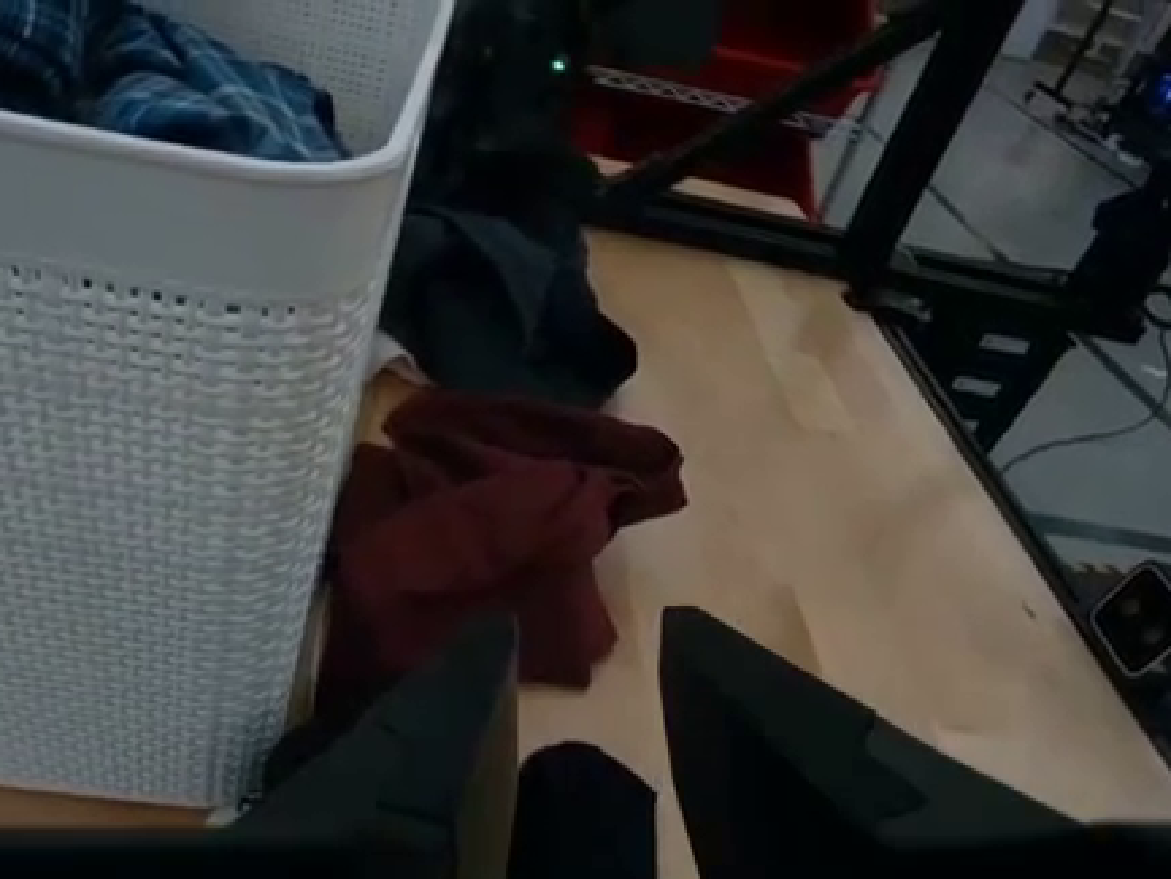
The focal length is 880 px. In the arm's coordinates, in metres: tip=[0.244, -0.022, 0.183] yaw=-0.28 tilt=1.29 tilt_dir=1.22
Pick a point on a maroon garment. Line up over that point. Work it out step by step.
Maroon garment: pixel (485, 509)
Spot straight below the gripper: below the image
Offset right in the image ≈ 0.007 m
Offset up in the image ≈ 0.186 m
Image right, in the arm's axes = (cos(yaw), sin(yaw)) = (cos(-0.28), sin(-0.28)) = (0.961, -0.276)
Image up, in the arm's axes = (-sin(yaw), cos(yaw)) = (0.276, 0.961)
Move = offset right × image right + offset up × image up = 0.007 × (0.961, -0.276) + 0.186 × (0.276, 0.961) = (0.058, 0.177) m
Target = tip + move = (0.244, -0.022) + (0.058, 0.177) = (0.302, 0.155) m
Length of the move = √(0.058² + 0.177²) = 0.186 m
Lined up before moving (within 0.02 m)? 0.186 ≥ 0.02, so no
